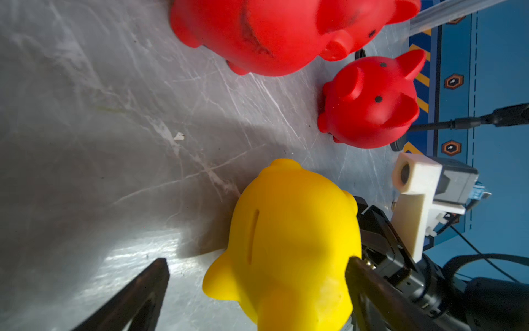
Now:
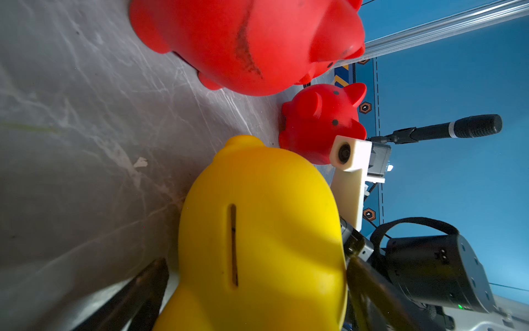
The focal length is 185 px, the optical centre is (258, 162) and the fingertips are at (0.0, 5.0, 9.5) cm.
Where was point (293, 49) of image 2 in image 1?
[297, 24]
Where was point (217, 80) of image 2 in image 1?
[241, 65]
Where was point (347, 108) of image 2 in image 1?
[398, 81]
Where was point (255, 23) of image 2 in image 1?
[253, 6]
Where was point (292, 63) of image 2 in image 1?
[300, 38]
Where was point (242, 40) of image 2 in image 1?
[245, 25]
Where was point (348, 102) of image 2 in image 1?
[400, 74]
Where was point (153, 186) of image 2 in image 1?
[189, 155]
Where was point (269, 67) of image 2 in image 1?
[276, 46]
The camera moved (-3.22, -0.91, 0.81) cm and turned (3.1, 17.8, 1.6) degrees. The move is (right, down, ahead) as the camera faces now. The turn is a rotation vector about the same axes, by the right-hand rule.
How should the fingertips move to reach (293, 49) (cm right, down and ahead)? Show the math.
Match in image 1: (297, 24)
Lens distortion: small
Without the rotation = (297, 24) rotated by (-3.1, -17.8, -1.6) degrees = (235, 40)
Parallax in x = 235 - 293 = -58 px
Pixels from centre = 235 - 258 = -23 px
Depth = (focal length * move right - pixels from centre * move ahead) / parallax = (185 * (-3.22) - (-23) * 0.81) / (-58) = (-595.7 - (-18.63)) / (-58) = -577.07 / (-58) = 9.9 cm
Right of the camera ≈ 1.9 cm
Down from the camera ≈ -5.7 cm
From the fingertips = (right, down, depth) - fingertips = (1.9, -5.7, 9.9) - (0.0, 5.0, 9.5) = (1.9, -10.7, 0.4) cm
Between the fingers? no
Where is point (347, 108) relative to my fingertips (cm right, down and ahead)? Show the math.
Match in image 1: (398, 81)
Lens distortion: small
Without the rotation = (398, 81) rotated by (-3.1, -17.8, -1.6) degrees = (319, 101)
Parallax in x = 319 - 347 = -28 px
Pixels from centre = 319 - 258 = 61 px
Depth = (focal length * move right - pixels from centre * move ahead) / parallax = (185 * (-3.22) - 61 * 0.81) / (-28) = (-595.7 - 49.41) / (-28) = -645.11 / (-28) = 23.0 cm
Right of the camera ≈ 11.1 cm
Down from the camera ≈ -6.3 cm
From the fingertips = (right, down, depth) - fingertips = (11.1, -6.3, 23.0) - (0.0, 5.0, 9.5) = (11.1, -11.3, 13.5) cm
Between the fingers? no
